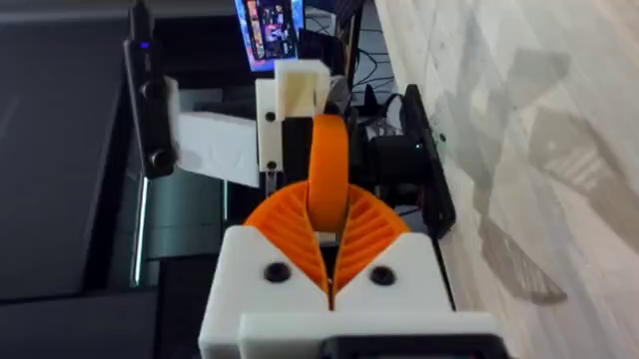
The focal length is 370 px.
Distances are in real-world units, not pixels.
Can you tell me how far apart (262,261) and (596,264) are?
18.6 centimetres

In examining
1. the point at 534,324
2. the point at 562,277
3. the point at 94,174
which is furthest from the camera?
the point at 94,174

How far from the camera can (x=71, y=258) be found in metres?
2.122

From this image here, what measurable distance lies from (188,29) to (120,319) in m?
2.188

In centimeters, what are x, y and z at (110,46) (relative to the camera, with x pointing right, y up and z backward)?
(-179.1, 107.8, -305.8)

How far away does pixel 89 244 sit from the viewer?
2188 mm

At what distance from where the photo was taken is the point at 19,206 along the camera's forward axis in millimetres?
2262

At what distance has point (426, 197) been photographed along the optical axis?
1.420 ft

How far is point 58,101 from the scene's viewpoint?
272.6cm

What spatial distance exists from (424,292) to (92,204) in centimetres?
267.0

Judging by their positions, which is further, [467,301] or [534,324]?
[467,301]

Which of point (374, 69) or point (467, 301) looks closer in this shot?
point (467, 301)

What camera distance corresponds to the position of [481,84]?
0.314m

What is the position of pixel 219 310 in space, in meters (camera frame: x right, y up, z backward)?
(-0.033, -0.043, -0.115)

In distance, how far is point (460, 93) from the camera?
1.165 ft

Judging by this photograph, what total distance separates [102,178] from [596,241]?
9.164ft

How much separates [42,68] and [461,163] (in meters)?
3.539

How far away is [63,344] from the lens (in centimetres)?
181.5

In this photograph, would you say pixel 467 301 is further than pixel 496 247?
Yes

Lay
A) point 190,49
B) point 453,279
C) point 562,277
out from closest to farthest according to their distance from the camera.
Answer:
point 562,277 → point 453,279 → point 190,49

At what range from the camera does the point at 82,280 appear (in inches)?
81.43

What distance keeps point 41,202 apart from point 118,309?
3.168 ft

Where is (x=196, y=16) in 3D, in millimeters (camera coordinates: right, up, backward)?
(-1029, 1278, -2941)
